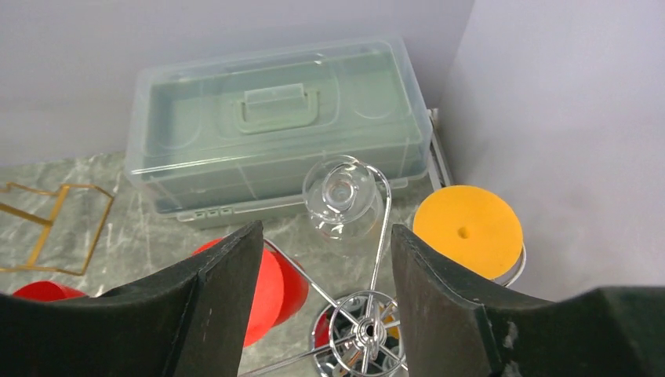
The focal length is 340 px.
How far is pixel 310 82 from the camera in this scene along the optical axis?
478mm

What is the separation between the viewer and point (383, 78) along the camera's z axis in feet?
1.568

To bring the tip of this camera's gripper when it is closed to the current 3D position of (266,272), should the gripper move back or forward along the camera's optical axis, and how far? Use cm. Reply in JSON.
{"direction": "forward", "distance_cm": 9.2}

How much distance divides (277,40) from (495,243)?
0.432 meters

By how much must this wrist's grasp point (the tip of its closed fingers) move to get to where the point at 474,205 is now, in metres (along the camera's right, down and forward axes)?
(0.110, -0.005, 0.112)

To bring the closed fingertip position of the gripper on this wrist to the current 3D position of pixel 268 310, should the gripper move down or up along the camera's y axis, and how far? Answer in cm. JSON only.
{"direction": "down", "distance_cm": 6.6}

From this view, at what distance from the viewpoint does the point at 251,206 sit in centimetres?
51.4

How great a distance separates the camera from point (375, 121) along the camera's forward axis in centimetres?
44.4

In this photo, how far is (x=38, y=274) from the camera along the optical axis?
0.586 meters

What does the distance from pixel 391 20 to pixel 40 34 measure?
19.49 inches

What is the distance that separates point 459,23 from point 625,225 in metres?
0.379

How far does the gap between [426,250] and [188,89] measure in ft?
1.561

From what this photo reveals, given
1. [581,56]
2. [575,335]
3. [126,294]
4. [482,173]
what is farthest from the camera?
[482,173]

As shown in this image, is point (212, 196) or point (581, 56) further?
point (212, 196)

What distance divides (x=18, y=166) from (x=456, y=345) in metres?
0.919

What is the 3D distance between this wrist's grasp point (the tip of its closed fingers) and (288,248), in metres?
0.460

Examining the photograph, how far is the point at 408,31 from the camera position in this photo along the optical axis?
1.753 feet

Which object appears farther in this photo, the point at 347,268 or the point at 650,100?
the point at 347,268

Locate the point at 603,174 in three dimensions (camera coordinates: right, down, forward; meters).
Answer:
(0.247, -0.011, 0.313)

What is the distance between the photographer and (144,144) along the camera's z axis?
0.448 metres

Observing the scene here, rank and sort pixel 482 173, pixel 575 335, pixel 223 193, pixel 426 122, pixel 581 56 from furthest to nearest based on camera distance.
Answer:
pixel 482 173 > pixel 223 193 > pixel 426 122 > pixel 581 56 > pixel 575 335

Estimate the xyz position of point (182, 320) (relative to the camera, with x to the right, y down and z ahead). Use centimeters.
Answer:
(-3.4, 2.9, 7.3)

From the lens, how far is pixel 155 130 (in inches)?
17.96

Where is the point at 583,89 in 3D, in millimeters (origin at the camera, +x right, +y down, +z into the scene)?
(234, -93, 321)

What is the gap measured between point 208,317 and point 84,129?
2.348 feet

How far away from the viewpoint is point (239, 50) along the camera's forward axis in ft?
1.715

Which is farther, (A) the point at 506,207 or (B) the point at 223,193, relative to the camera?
(B) the point at 223,193
